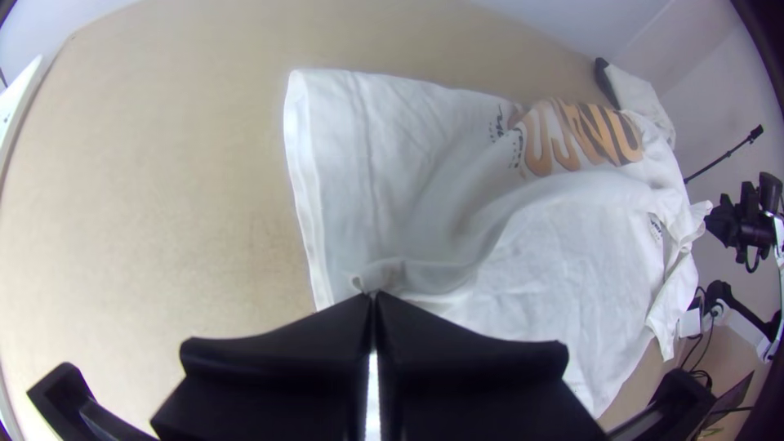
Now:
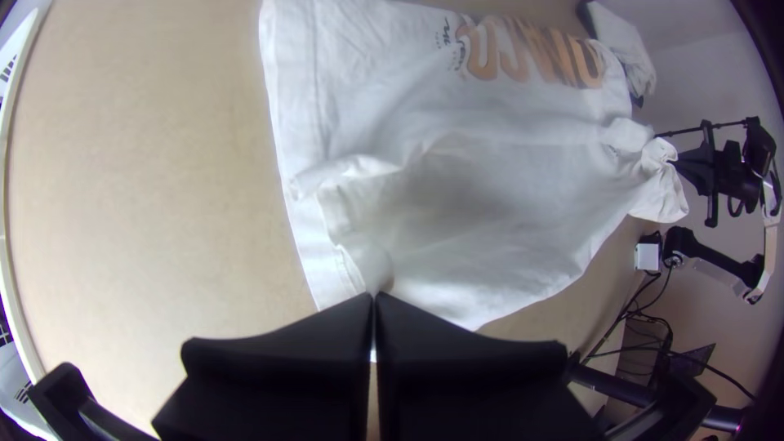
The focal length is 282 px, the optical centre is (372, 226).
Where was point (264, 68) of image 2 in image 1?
[292, 189]
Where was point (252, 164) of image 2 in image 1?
hidden
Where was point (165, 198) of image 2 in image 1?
[167, 362]
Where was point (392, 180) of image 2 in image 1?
hidden
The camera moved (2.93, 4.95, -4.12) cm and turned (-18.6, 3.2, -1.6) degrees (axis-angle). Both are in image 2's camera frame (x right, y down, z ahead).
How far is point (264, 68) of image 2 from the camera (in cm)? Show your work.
Same point in image 1: (292, 189)
Lens distortion: too large to triangulate
Depth: about 17.4 cm
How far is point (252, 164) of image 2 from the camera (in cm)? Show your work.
Same point in image 1: hidden, so can't triangulate
Depth: about 17.3 cm
